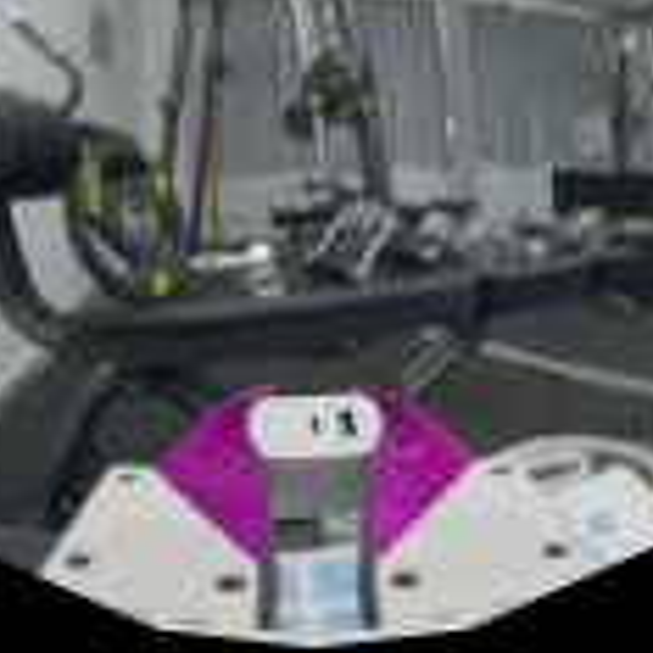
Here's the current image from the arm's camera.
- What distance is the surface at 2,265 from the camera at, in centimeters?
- 72.0 centimeters.
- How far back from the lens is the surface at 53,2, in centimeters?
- 154.4 centimeters.
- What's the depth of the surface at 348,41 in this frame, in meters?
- 1.831 meters.
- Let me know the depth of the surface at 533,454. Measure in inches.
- 13.5 inches.
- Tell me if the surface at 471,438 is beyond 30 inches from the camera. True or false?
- True.
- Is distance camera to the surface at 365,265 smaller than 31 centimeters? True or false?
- False.
